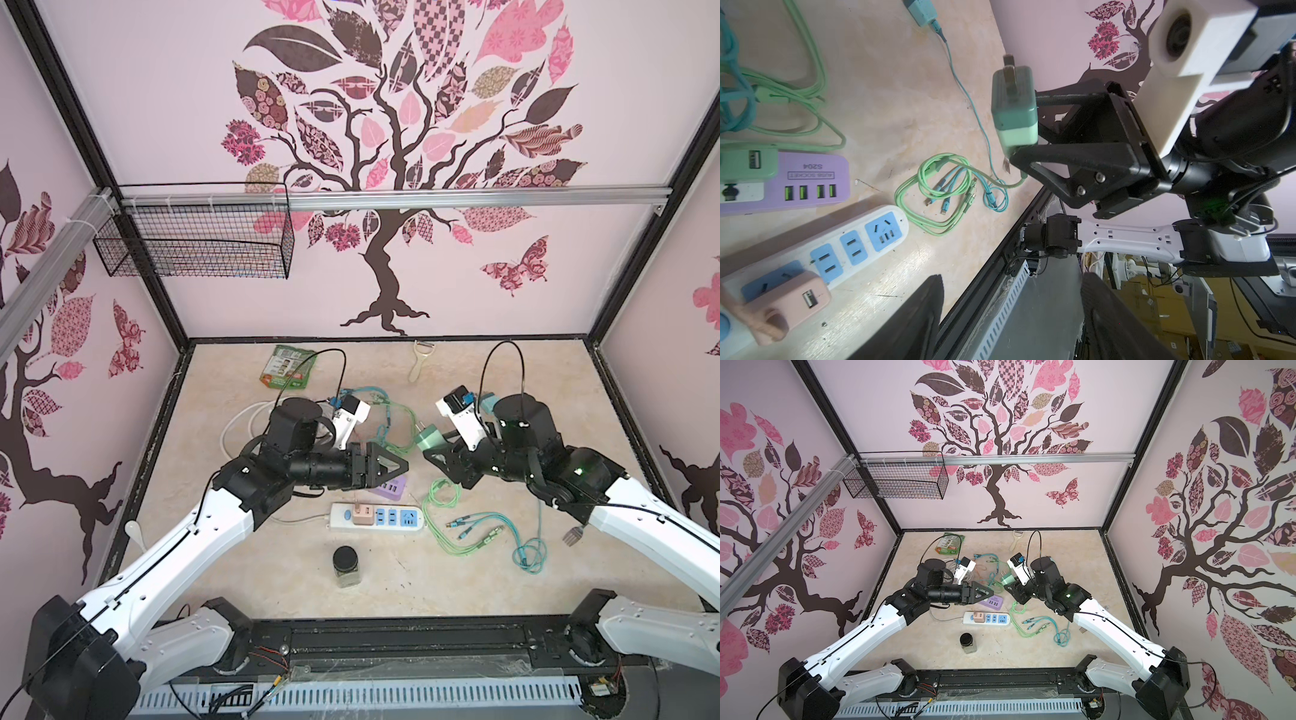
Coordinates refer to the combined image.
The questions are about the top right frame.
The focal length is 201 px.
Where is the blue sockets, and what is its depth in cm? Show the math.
Location: (884, 230)
Edges: (877, 218), (890, 244)
Apparent size = √((890 - 877)² + (244 - 218)²) = 29 px
Physical size ≈ 3.4 cm
Depth = focal length × physical size / apparent size = 201 × 3.4 / 29 = 23.6 cm
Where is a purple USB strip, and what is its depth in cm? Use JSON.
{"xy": [813, 178], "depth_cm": 20.1}
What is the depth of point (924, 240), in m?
0.316
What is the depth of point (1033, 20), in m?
0.640
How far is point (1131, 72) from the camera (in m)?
0.569
